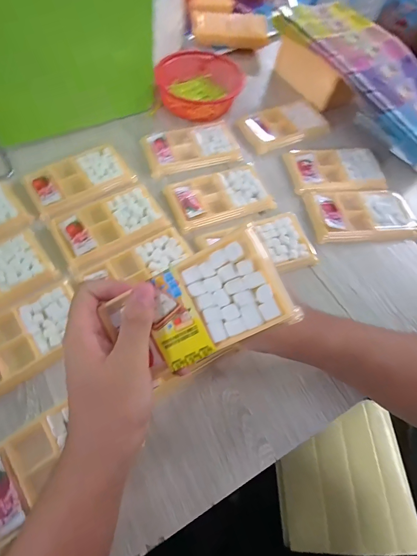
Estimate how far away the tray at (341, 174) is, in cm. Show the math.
Opposite edges: (288, 173), (380, 167)
Real size ≈ 13.4 cm
Apparent size = √((380 - 288)² + (173 - 167)²) = 92 px
Focal length ≈ 300 px
Depth = focal length × real size / apparent size = 300 × 13.4 / 92 = 43.7 cm
